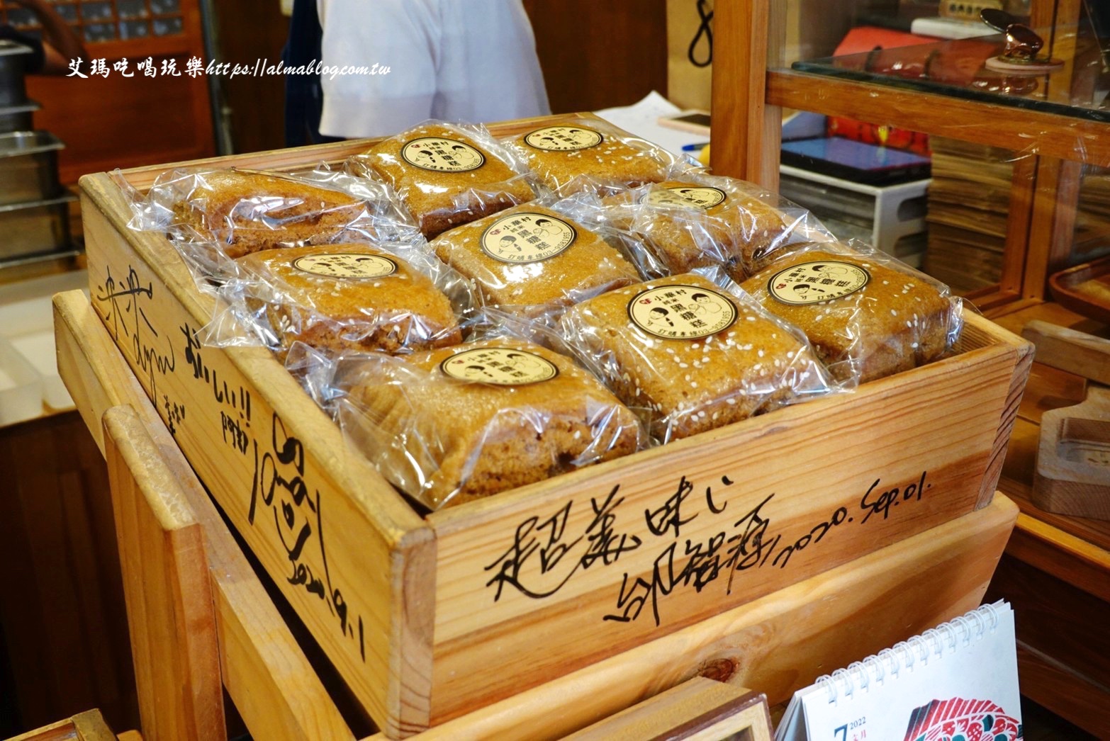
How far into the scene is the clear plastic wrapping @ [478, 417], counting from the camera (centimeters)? 58.4 centimeters.
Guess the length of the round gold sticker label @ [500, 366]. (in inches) 1.9 inches.
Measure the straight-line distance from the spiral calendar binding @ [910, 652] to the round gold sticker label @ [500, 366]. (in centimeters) 21.2 centimeters.
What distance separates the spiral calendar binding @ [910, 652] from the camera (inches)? 25.4 inches.
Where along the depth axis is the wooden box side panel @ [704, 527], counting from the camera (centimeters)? 60.3 centimeters.
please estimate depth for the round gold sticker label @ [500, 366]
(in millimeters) 617 millimeters.
